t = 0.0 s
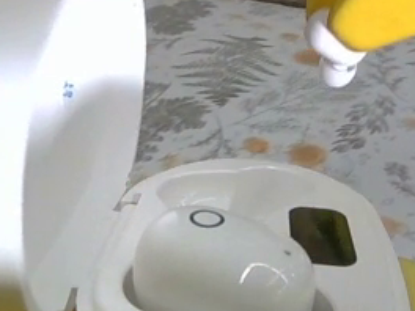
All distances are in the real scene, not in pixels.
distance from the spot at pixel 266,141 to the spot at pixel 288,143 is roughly 17 millimeters
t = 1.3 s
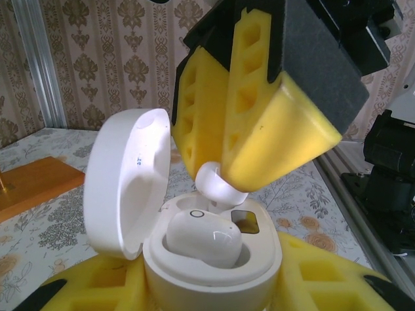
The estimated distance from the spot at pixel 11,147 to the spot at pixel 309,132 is 705 millimeters.
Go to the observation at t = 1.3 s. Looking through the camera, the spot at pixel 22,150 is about 581 millimeters away.
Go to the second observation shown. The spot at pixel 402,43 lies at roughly 582 millimeters from the camera.
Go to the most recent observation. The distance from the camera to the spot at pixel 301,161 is 85 millimeters.
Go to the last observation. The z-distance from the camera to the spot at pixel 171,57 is 647 millimeters.
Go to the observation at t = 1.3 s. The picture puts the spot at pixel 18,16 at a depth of 616 millimeters.
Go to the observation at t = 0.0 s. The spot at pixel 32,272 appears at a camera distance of 65 millimeters.
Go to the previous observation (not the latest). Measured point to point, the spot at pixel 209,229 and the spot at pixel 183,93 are 464 millimeters apart.
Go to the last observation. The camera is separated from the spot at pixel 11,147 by 590 millimeters.
